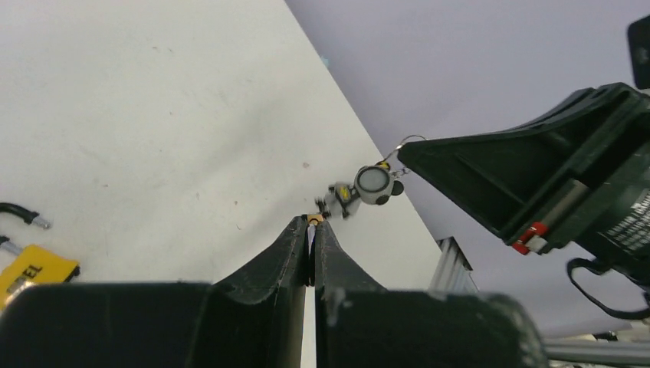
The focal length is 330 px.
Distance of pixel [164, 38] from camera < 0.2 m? no
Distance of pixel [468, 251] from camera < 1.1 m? yes
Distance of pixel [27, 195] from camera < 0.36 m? yes
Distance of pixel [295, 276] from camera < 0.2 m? yes
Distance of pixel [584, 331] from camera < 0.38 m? no
